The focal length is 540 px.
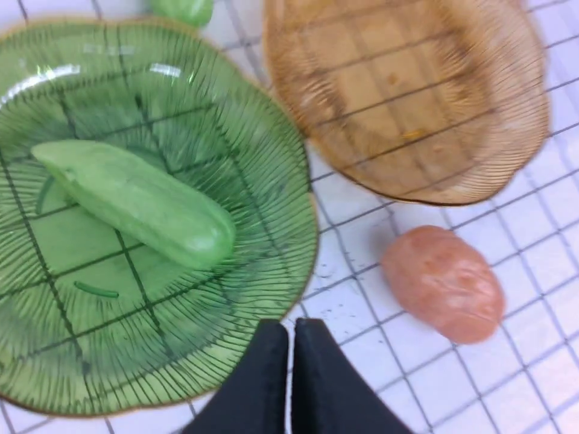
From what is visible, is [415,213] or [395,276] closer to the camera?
[395,276]

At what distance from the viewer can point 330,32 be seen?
453 millimetres

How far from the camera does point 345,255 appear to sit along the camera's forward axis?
0.403 metres

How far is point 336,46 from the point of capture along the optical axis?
1.480 feet

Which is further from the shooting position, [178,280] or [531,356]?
[531,356]

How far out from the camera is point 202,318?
35.6 cm

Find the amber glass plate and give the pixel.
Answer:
[411, 96]

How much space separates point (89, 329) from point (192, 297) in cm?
6.6

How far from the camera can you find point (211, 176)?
387mm

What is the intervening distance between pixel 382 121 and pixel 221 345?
22.3 centimetres

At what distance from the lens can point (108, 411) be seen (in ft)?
0.963

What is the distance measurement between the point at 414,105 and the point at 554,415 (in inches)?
10.50

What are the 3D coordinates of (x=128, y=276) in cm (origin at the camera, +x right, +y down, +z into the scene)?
(-10.4, 3.9, 35.0)

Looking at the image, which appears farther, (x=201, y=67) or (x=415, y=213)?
(x=415, y=213)

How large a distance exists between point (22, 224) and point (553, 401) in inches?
15.84

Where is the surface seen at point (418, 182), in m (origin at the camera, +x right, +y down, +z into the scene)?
(0.103, -0.027, 0.437)

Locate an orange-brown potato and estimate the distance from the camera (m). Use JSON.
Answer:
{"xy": [444, 284], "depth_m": 0.357}

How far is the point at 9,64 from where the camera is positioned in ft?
1.080

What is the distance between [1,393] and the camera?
0.922 feet
